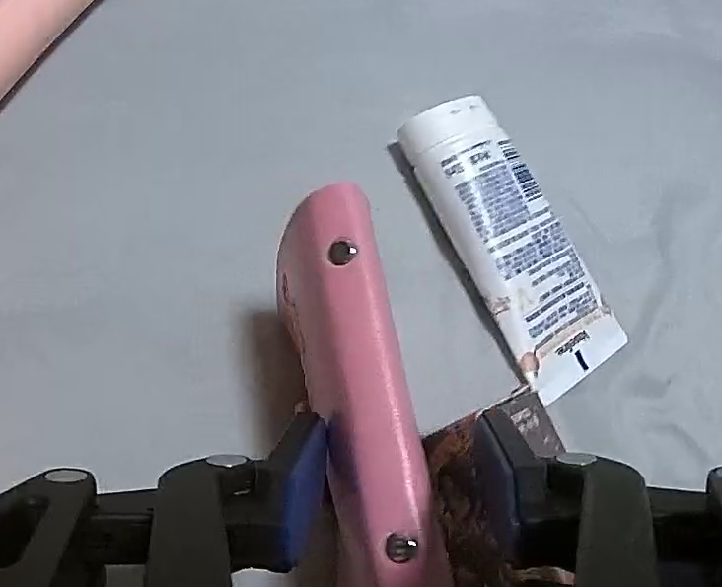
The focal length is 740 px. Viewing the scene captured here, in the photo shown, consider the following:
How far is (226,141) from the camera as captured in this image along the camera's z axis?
257 millimetres

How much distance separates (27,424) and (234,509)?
115mm

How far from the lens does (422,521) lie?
133 millimetres

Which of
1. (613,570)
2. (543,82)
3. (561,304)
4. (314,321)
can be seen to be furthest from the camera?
(543,82)

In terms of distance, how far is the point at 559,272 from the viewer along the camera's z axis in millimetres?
268

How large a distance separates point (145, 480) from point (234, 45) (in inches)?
6.67

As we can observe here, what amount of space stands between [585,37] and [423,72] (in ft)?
0.402

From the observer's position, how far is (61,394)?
19.9 cm

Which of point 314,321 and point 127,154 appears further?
point 127,154

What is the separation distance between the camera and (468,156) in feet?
0.850

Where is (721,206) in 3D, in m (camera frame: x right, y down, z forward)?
(0.190, -0.045, 0.357)

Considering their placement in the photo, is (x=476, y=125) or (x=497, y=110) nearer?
(x=476, y=125)

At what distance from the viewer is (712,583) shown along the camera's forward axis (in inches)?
3.18

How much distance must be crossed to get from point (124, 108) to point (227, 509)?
18.2 cm

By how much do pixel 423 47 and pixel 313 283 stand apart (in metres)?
0.196

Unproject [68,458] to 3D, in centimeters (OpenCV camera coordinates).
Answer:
(-8.2, 4.6, 19.2)

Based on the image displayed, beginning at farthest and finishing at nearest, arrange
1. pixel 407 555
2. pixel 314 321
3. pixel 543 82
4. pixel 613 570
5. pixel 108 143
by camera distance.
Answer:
1. pixel 543 82
2. pixel 108 143
3. pixel 314 321
4. pixel 407 555
5. pixel 613 570

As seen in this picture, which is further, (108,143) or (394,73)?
(394,73)

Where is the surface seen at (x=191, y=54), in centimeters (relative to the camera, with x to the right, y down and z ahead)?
(-6.6, -9.0, 26.7)

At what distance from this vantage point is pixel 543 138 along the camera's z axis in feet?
1.056

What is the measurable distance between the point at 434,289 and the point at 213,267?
79 millimetres

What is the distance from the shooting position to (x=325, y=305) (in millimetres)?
153

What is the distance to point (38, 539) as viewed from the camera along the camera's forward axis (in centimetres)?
8.0
